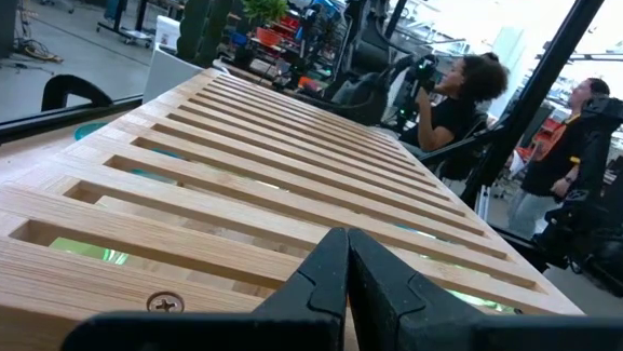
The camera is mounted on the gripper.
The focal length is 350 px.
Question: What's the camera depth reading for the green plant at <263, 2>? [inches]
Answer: 72.0 in

